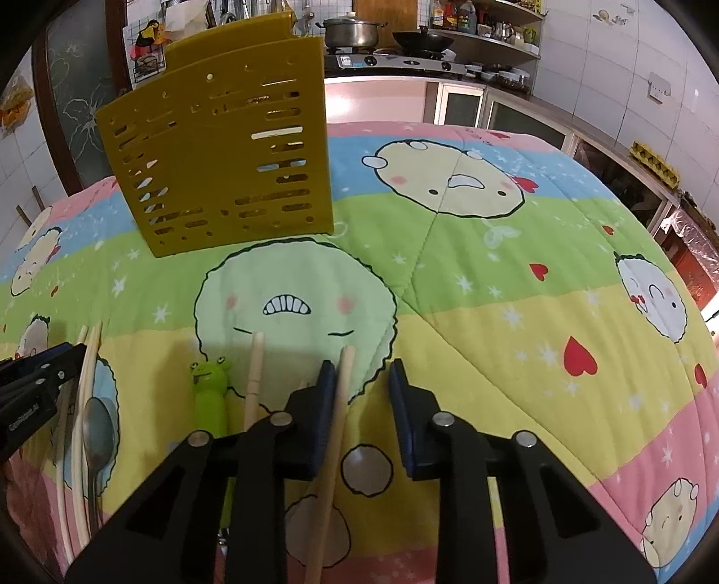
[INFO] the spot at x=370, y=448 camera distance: 104 millimeters
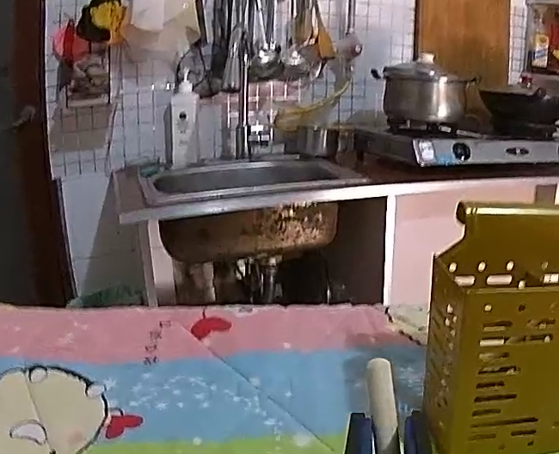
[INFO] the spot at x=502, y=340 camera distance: 301 millimeters
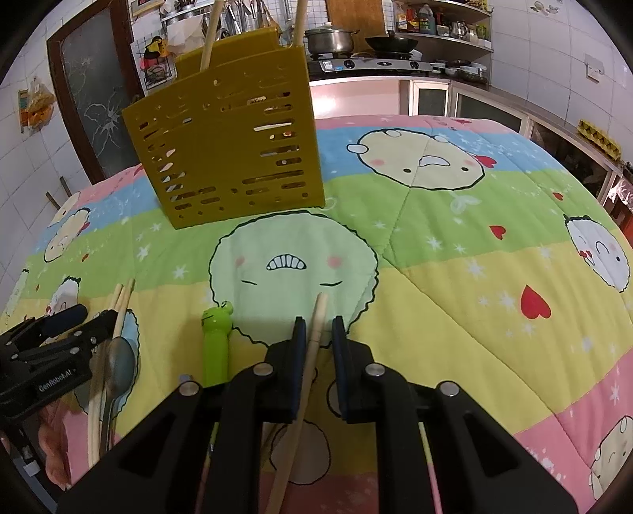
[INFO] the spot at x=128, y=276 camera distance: 174 millimeters
